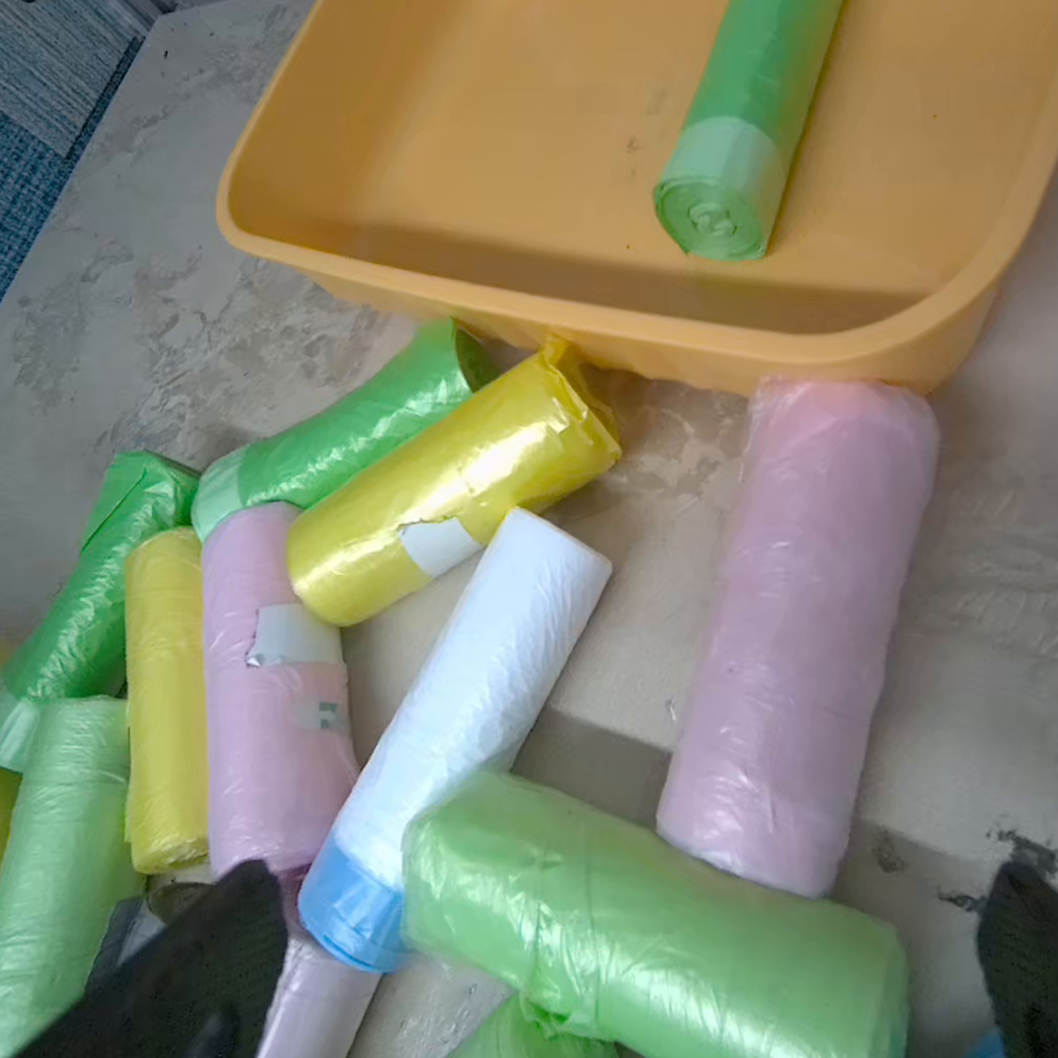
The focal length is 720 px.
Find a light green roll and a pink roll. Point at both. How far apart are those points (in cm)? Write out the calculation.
Light green roll: pixel (718, 193), depth ≈ 25.9 cm
Pink roll: pixel (839, 455), depth ≈ 20.7 cm
Difference in the image plane ≈ 9.6 cm
Depth difference = 25.9 - 20.7 = 5.2 cm
Distance = √(difference in the image plane² + depth difference²) = √(9.6² + 5.2²) = 10.9 cm
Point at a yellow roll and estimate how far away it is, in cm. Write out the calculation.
Position in the image: (527, 442)
Edge pixels: (299, 599), (591, 396)
Size in pixels = √((591 - 299)² + (599 - 396)²) = 356 px
Physical size ≈ 13.9 cm
Depth = focal length × physical size / size in pixels = 720 × 13.9 / 356 = 28.1 cm
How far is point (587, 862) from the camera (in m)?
0.20
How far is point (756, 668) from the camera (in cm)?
19.9
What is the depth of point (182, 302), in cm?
46.5
